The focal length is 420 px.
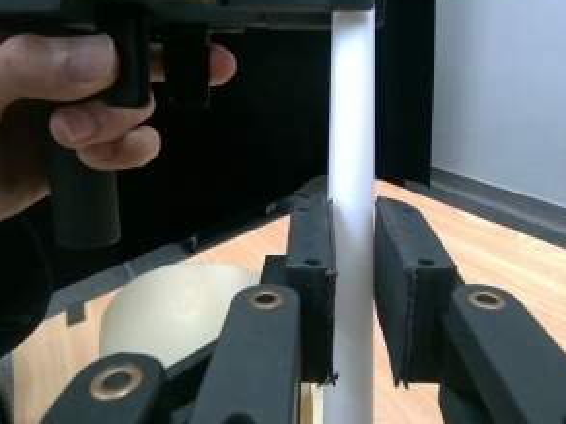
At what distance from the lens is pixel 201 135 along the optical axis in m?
1.427

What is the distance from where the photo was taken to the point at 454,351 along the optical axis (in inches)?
2.72

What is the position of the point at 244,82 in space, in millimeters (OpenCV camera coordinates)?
(-128, -438, 1437)

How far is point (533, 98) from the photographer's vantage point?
1.420m

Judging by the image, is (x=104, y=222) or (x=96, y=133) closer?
(x=96, y=133)

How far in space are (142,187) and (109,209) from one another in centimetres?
125.3

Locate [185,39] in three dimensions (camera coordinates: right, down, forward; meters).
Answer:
(-0.041, -0.074, 0.183)

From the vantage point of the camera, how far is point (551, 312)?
41.4 cm

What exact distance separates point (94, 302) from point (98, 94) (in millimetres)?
504

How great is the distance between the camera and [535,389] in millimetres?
49

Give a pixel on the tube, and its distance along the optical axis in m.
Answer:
(353, 168), 0.093 m

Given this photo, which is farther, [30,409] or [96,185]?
[30,409]

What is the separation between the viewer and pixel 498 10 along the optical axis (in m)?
1.412

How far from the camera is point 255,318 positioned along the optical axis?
0.065m

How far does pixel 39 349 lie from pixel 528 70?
62.51 inches

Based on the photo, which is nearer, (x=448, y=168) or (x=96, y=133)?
(x=96, y=133)

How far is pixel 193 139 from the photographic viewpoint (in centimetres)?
141.8

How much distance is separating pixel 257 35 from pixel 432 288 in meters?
1.468
